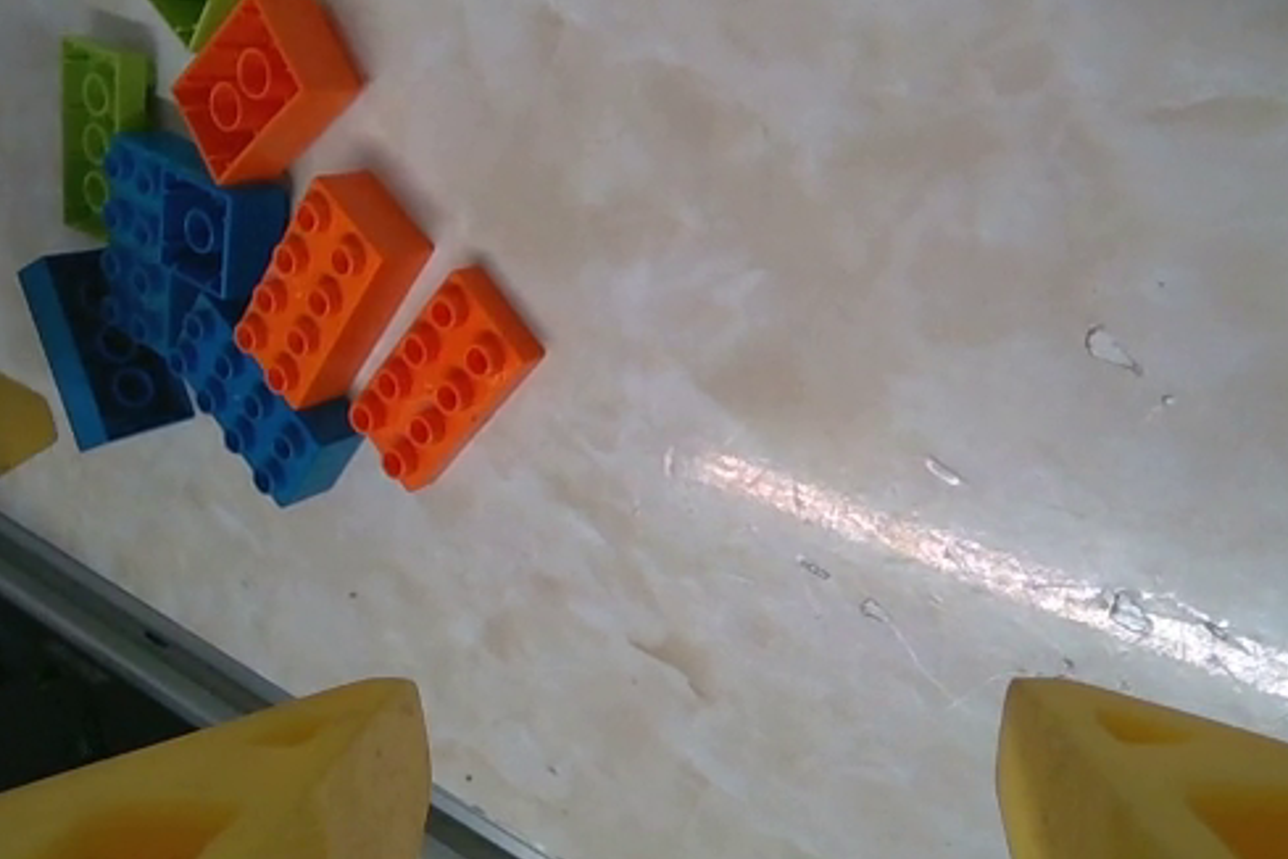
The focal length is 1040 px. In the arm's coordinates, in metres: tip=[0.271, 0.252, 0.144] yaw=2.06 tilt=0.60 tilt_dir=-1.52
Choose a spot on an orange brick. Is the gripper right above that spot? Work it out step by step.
Orange brick: pixel (275, 75)
Where the gripper would land: (1065, 395)
Error right in the picture ≈ -0.199 m
Error up in the picture ≈ 0.066 m
Picture right, in the arm's axes = (cos(yaw), sin(yaw)) = (cos(2.06), sin(2.06)) = (-0.470, 0.883)
Picture up, in the arm's axes = (-sin(yaw), cos(yaw)) = (-0.883, -0.470)
Move = error right · picture right + error up · picture up = -0.199 · (-0.470, 0.883) + 0.066 · (-0.883, -0.470) = (0.035, -0.207) m
New position = tip + move = (0.271, 0.252) + (0.035, -0.207) = (0.306, 0.045) m
Length of the move = √(0.035² + (-0.207)²) = 0.210 m
Lined up (within 0.02 m)? 0.210 ≥ 0.02, so no
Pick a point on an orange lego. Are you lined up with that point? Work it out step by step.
Orange lego: pixel (470, 351)
Where the gripper would land: (1065, 395)
Error right in the picture ≈ -0.145 m
Error up in the picture ≈ -0.003 m
Picture right, in the arm's axes = (cos(yaw), sin(yaw)) = (cos(2.06), sin(2.06)) = (-0.470, 0.883)
Picture up, in the arm's axes = (-sin(yaw), cos(yaw)) = (-0.883, -0.470)
Move = error right · picture right + error up · picture up = -0.145 · (-0.470, 0.883) + (-0.003) · (-0.883, -0.470) = (0.071, -0.127) m
New position = tip + move = (0.271, 0.252) + (0.071, -0.127) = (0.342, 0.125) m
Length of the move = √(0.071² + (-0.127)²) = 0.145 m
Lined up (within 0.02 m)? 0.145 ≥ 0.02, so no
